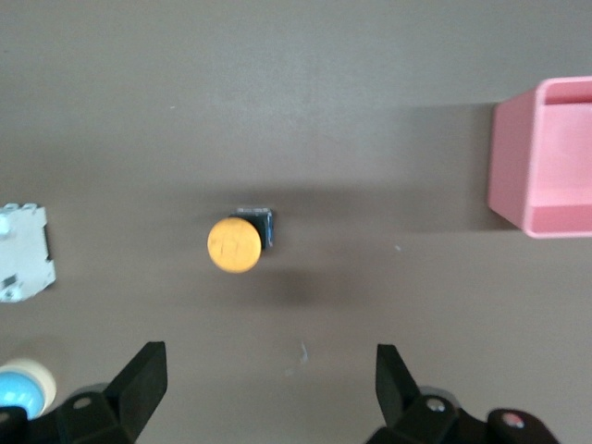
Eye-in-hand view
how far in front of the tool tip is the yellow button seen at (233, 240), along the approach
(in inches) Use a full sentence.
The axial distance from the jaws to the yellow button seen at (233, 240) is 3.7 inches.
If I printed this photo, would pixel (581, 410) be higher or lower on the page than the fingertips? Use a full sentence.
In the photo, pixel (581, 410) appears lower than the fingertips.
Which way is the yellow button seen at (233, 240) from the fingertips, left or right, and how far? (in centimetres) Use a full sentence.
To line the gripper up with the yellow button seen at (233, 240), it needs to move 3.4 centimetres to the left.
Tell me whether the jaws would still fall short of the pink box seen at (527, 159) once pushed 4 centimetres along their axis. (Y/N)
Y
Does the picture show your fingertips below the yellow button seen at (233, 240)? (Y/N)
Y.
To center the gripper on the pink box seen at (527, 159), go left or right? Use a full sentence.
To reach the pink box seen at (527, 159), the hand has to go right.
